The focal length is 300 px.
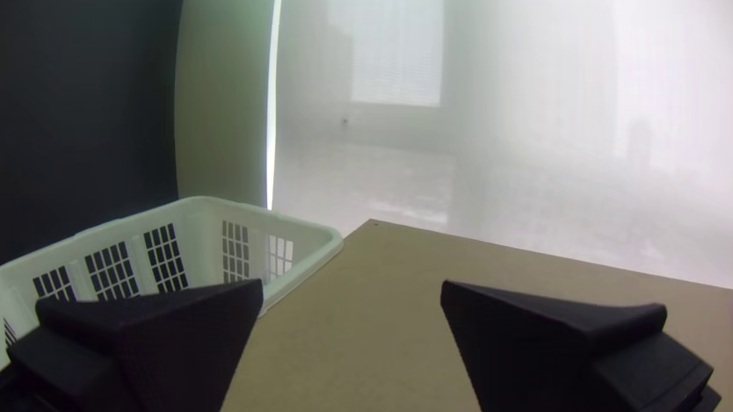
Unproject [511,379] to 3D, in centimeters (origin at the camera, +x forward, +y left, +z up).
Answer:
(6.3, -3.8, -4.5)

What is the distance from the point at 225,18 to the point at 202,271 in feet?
2.733

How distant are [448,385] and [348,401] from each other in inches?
3.28

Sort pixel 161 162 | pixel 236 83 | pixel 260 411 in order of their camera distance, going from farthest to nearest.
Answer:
pixel 161 162, pixel 236 83, pixel 260 411

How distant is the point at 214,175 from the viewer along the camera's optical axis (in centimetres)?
98.2

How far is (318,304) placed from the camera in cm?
31.0

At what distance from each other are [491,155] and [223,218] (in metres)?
0.593

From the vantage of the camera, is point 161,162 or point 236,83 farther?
point 161,162

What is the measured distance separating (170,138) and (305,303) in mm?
1109

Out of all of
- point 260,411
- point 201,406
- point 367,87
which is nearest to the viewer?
point 201,406

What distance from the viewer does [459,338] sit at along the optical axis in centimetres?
9.2

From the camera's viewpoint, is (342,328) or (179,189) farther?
(179,189)

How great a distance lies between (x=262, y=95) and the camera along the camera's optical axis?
0.814 meters

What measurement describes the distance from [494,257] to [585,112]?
393 millimetres

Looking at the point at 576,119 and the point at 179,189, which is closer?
the point at 576,119

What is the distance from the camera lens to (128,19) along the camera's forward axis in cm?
69.6

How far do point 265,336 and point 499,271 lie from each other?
328 mm

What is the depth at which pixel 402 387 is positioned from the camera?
0.686ft

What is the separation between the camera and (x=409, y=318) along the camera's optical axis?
0.982 ft

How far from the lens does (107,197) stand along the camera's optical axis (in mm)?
814

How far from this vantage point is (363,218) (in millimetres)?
772

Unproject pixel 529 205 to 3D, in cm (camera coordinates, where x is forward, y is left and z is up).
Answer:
(60.2, -36.0, 0.3)

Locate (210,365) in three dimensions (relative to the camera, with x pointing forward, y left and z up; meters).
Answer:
(0.066, 0.042, -0.043)
